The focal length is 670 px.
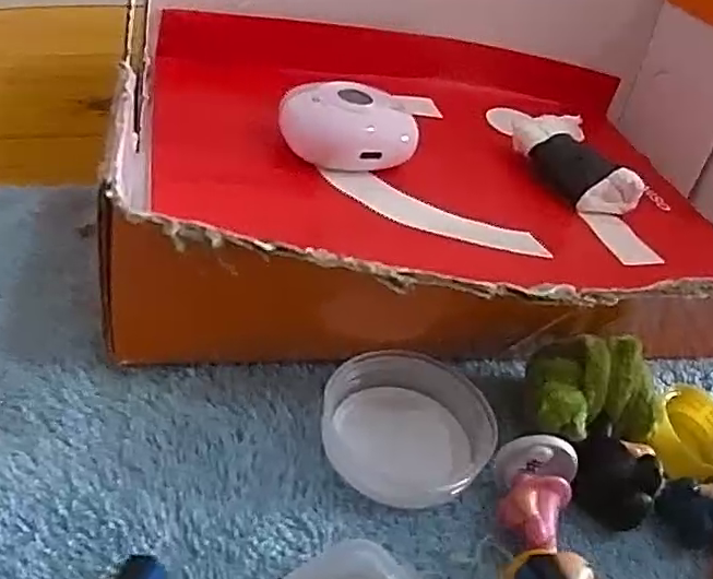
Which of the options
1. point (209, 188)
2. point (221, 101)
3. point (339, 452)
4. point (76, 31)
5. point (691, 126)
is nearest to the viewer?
point (339, 452)

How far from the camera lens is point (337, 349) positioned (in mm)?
163

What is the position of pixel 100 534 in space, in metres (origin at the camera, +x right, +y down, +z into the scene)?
(-0.052, 0.048, 0.122)

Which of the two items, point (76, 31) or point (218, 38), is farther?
point (76, 31)

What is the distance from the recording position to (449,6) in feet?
1.065

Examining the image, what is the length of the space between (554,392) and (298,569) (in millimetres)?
73

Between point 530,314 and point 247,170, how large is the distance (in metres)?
0.124

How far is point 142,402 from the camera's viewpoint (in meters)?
0.151

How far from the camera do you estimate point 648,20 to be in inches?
13.47

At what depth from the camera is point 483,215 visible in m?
0.247

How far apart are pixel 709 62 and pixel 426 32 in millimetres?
151

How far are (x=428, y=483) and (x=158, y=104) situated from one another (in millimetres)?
203

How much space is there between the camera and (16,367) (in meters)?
0.150

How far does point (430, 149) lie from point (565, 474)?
176 millimetres

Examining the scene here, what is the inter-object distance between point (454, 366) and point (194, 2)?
21.8 centimetres

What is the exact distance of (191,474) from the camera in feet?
0.454

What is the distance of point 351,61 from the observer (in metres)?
0.326

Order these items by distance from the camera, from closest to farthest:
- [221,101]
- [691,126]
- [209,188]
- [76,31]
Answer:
[209,188] < [221,101] < [691,126] < [76,31]

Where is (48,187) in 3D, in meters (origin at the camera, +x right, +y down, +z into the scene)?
(-0.105, -0.038, 0.213)

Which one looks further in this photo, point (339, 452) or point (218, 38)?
point (218, 38)

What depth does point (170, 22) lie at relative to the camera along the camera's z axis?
0.956 ft

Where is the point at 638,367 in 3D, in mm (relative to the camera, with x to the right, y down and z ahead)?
(73, 18, 162)

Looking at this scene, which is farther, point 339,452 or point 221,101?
point 221,101
